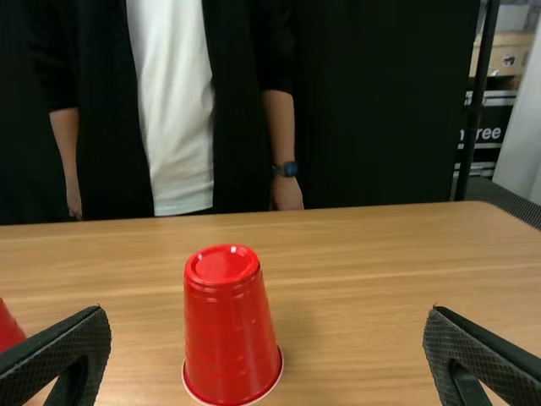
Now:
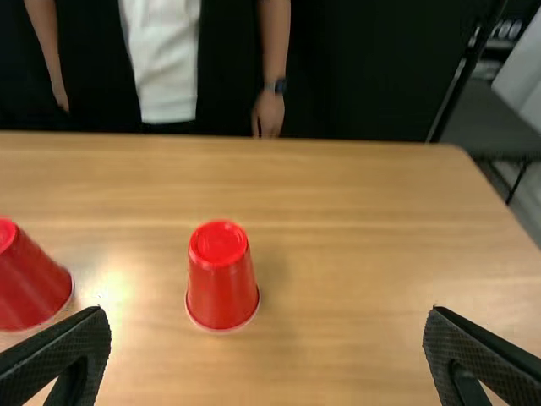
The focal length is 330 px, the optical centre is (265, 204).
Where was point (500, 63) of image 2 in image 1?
[493, 162]
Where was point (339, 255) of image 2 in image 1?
[377, 305]
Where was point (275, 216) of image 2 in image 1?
[294, 273]
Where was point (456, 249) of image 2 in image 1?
[522, 288]
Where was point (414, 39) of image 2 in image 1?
[406, 119]
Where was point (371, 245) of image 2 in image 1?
[414, 293]
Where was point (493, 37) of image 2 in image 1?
[478, 140]
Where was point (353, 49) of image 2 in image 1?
[351, 133]
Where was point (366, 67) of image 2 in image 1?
[367, 148]
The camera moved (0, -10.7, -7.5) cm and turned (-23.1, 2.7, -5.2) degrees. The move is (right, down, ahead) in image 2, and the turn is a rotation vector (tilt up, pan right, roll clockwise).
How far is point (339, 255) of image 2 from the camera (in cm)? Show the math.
Match in image 1: (377, 305)
Lens distortion: small
With the camera's turn undone = (377, 305) rotated by (23.1, -2.7, 5.2) degrees = (352, 177)
Parallax in y = 177 − 255 = -78 px
Pixels from centre = 177 − 204 = -27 px
Depth = (focal length × move down − pixels from centre × move ahead) ÷ parallax = (330 × (-10.7) − (-27) × (-7.5)) ÷ (-78) = (-3531 − 202.5) ÷ (-78) = -3733.5 ÷ (-78) = 47.9 cm
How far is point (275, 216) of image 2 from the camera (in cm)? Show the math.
Match in image 1: (294, 273)
Lens distortion: small
With the camera's turn undone = (294, 273) rotated by (23.1, -2.7, 5.2) degrees = (278, 140)
Parallax in y = 140 − 216 = -76 px
Pixels from centre = 140 − 204 = -64 px
Depth = (focal length × move down − pixels from centre × move ahead) ÷ parallax = (330 × (-10.7) − (-64) × (-7.5)) ÷ (-76) = (-3531 − 480) ÷ (-76) = -4011 ÷ (-76) = 52.8 cm
